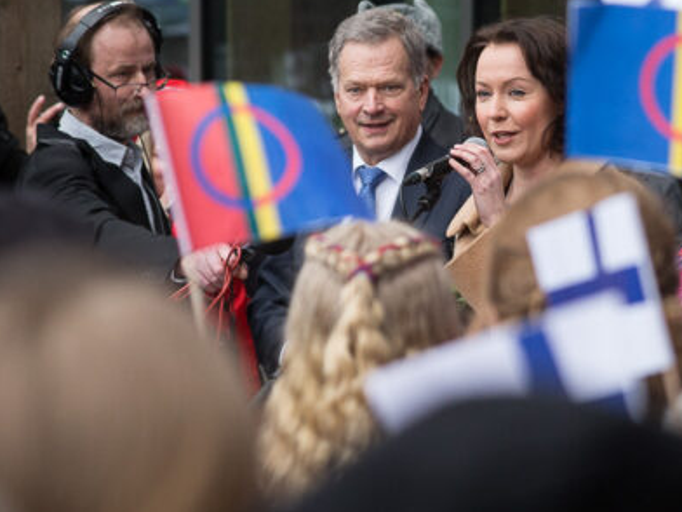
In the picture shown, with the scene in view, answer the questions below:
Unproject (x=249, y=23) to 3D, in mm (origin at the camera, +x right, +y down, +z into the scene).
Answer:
(-432, -1098, 15433)

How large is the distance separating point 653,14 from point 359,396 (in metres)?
1.21

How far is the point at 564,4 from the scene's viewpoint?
14.4 meters

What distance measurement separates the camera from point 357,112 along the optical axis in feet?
28.2

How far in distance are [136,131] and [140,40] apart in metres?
0.25

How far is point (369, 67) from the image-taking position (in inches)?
339

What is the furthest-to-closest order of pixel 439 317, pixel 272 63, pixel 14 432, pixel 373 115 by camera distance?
pixel 272 63 → pixel 373 115 → pixel 439 317 → pixel 14 432

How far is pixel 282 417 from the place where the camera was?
15.3ft

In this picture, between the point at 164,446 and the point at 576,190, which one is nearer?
the point at 164,446

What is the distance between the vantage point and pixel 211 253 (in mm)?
7587

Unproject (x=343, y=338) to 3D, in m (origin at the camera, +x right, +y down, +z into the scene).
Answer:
(0.00, 0.12, 4.59)

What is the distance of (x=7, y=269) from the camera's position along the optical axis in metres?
2.38

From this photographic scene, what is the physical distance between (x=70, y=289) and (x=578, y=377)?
3.98 feet

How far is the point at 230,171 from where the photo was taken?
5.92 meters

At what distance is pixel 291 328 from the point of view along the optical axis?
4.89 metres

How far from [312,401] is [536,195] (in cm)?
47

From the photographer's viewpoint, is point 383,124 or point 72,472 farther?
point 383,124

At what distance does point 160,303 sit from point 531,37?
597cm

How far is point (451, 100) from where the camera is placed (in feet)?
48.7

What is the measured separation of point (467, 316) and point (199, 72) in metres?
8.19

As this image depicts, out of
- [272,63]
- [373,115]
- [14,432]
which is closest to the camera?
[14,432]

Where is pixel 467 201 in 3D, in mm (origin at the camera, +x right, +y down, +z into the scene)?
(316, -137, 8156)

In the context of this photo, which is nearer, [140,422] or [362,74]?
[140,422]
